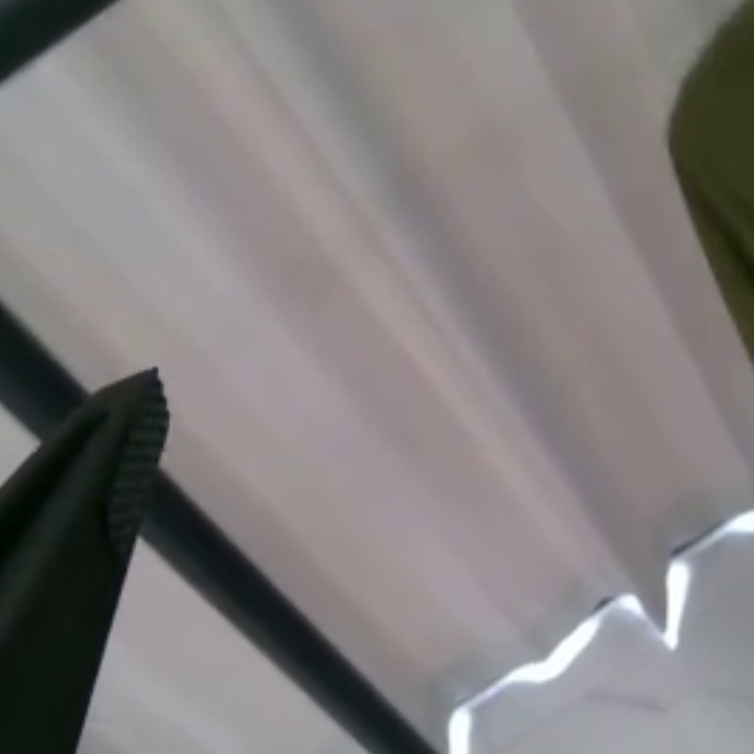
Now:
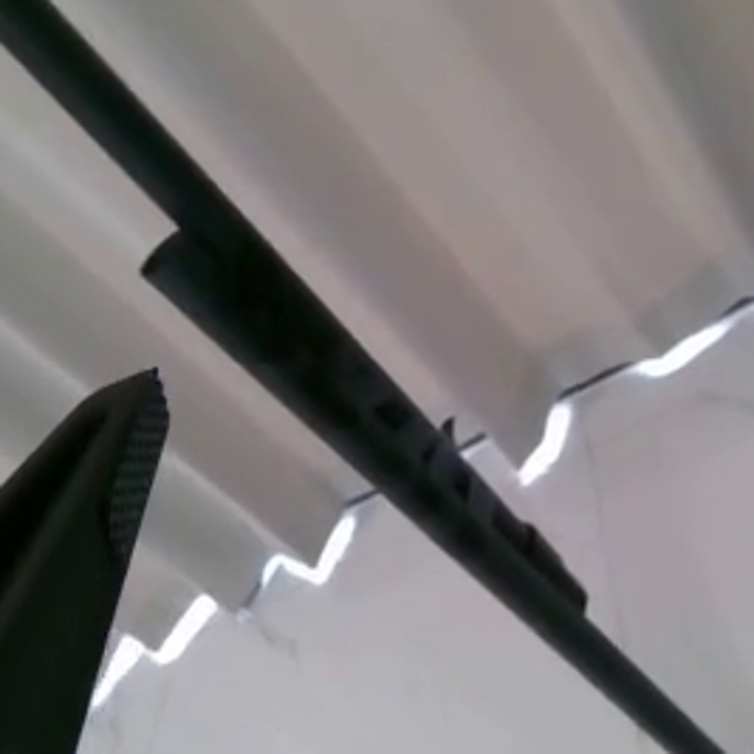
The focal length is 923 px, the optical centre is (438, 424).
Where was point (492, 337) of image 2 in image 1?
[395, 666]
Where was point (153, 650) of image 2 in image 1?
out of view
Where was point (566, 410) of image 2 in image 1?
[465, 719]
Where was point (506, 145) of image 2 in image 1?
[407, 506]
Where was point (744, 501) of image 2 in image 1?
out of view
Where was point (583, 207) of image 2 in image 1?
[472, 547]
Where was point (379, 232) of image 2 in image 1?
[294, 593]
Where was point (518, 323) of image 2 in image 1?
[415, 649]
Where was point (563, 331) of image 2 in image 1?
[456, 650]
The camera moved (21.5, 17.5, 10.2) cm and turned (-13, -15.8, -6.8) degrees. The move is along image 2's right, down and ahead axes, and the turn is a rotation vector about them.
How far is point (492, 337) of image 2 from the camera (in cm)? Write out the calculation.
In image 1: (395, 666)
Lens distortion: small
Corrected for the turn = (395, 666) rotated by (13, 15.8, 6.8) degrees = (635, 462)
Parallax in x = 635 - 492 = 143 px
Pixels from centre = 635 - 438 = 197 px
Depth = (focal length · move right - pixels from centre · move ahead) / parallax = (923 · 21.5 - 197 · 10.2) / 143 = (19844.5 - 2009.4) / 143 = 17835.1 / 143 = 124.7 cm
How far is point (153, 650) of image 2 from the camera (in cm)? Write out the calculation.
In image 1: out of view, so can't triangulate
Depth ≈ 155.4 cm
